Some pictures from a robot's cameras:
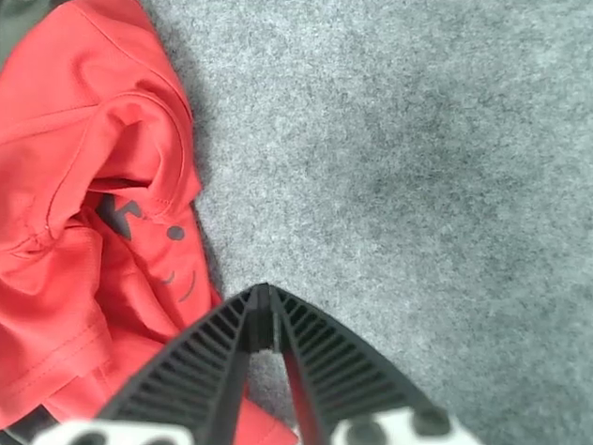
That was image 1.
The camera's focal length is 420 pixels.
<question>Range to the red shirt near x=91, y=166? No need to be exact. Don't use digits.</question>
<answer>one hundred ninety-two millimetres</answer>
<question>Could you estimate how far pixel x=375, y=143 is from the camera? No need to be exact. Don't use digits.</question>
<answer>two hundred thirty millimetres</answer>
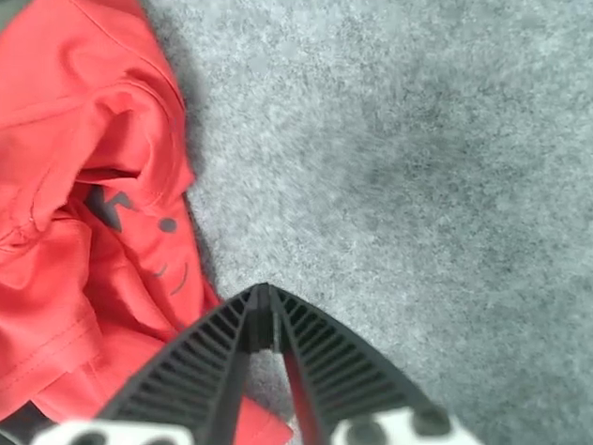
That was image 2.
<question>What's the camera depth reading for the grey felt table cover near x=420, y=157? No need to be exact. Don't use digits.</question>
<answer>two hundred twenty-one millimetres</answer>
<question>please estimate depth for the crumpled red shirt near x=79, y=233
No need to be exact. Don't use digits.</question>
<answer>two hundred four millimetres</answer>
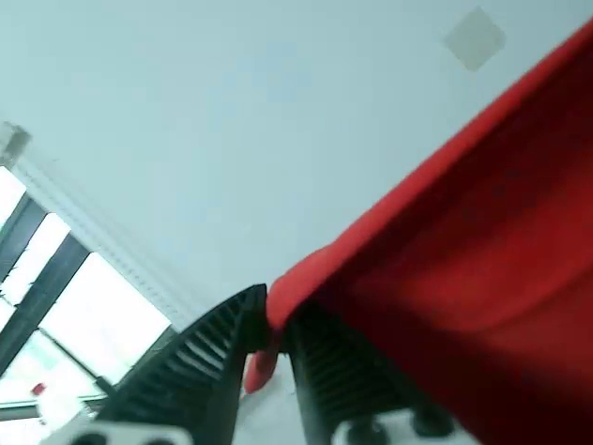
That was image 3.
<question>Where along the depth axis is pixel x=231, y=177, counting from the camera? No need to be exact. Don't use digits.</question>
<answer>six hundred thirty millimetres</answer>
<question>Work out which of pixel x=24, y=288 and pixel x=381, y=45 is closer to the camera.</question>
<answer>pixel x=381, y=45</answer>
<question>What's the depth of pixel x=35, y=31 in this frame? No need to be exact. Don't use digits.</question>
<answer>six hundred twenty-six millimetres</answer>
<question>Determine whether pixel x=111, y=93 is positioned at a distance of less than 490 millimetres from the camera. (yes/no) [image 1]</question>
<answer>yes</answer>
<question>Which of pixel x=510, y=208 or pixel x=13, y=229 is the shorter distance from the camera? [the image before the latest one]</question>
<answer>pixel x=13, y=229</answer>
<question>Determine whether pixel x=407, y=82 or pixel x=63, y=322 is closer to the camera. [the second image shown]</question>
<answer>pixel x=63, y=322</answer>
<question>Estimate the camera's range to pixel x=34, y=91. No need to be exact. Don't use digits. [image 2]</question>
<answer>two hundred six millimetres</answer>
